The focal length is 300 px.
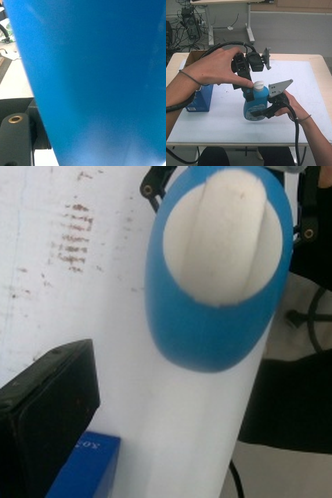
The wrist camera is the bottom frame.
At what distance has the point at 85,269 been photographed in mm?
351

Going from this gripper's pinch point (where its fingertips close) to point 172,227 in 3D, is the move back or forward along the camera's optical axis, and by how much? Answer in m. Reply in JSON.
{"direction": "back", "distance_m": 0.028}

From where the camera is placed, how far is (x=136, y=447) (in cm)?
38.0

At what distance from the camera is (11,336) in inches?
14.61

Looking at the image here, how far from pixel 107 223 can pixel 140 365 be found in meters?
0.166

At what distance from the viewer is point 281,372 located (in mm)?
501

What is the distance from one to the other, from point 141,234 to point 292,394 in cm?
34.3

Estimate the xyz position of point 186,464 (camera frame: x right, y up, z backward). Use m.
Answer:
(0.026, -0.167, -0.377)

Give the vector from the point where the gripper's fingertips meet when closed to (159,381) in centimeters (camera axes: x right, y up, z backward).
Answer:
(-2.9, -5.1, -25.3)

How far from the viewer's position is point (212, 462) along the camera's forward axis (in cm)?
37.4

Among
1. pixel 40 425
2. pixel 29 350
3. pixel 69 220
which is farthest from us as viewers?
pixel 29 350

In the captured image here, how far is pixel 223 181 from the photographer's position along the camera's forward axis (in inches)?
2.95

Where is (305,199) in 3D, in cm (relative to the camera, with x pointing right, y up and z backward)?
(8.2, 7.8, -16.8)

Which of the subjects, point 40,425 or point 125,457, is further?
point 125,457

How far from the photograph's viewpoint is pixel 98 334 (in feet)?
1.185

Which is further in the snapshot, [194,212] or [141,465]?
[141,465]

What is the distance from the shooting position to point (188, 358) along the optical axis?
0.419 feet

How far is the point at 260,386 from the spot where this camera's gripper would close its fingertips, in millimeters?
422

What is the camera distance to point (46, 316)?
1.191ft

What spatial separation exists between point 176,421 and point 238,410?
3.06 inches

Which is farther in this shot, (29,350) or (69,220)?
(29,350)

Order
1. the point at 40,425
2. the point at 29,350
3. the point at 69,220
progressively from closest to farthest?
the point at 40,425
the point at 69,220
the point at 29,350

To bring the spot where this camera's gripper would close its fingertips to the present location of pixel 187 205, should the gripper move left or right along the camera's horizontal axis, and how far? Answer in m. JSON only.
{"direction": "left", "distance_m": 0.017}

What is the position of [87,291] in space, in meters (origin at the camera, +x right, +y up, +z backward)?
(-0.088, 0.046, -0.355)

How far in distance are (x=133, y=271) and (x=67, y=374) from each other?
0.275m

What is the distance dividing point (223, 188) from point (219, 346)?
0.191 feet
